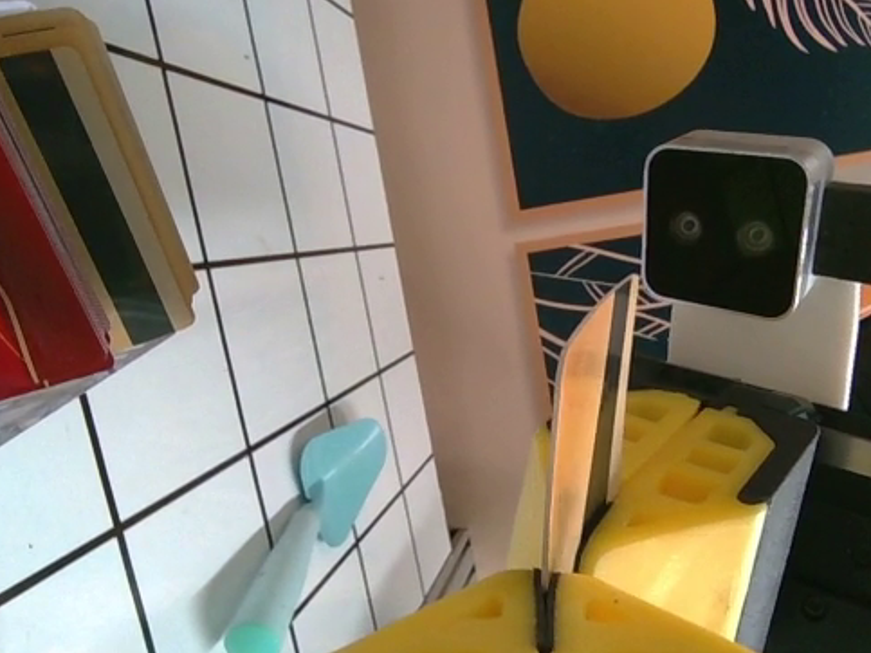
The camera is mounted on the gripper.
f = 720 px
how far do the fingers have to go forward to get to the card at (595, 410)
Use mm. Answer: 30 millimeters
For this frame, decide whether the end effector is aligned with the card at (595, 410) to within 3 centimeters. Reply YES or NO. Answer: YES
